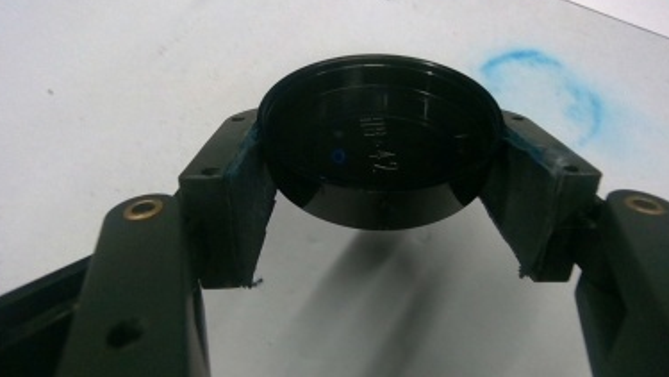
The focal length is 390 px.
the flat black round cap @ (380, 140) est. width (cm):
4.9
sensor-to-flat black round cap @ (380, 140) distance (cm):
9.4
